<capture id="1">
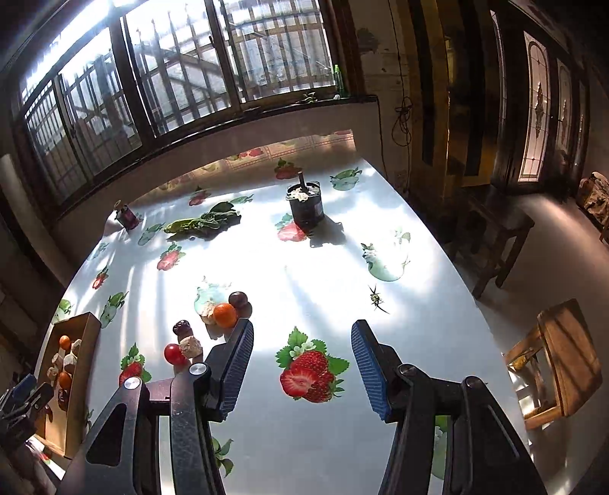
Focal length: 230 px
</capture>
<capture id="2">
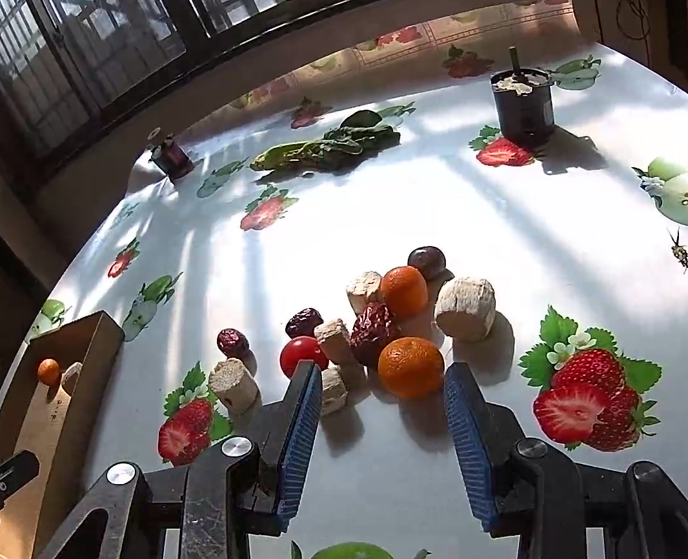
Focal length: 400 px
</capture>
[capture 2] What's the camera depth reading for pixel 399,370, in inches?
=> 8.0 inches
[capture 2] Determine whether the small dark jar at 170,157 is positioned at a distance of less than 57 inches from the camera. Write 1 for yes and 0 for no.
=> 1
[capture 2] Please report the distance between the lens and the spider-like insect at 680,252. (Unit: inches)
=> 7.5 inches
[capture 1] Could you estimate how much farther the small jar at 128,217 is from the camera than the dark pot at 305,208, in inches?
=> 8.9 inches
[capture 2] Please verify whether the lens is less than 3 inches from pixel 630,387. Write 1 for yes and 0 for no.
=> 0
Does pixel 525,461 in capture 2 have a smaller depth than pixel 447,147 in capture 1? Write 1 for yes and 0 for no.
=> 1
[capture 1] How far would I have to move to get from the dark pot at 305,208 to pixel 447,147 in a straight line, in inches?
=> 40.4 inches
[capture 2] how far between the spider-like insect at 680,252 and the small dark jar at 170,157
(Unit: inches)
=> 30.5 inches
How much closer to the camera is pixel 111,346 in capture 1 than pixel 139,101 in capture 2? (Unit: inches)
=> 43.8 inches
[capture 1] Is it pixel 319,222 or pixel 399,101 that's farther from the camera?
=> Pixel 399,101
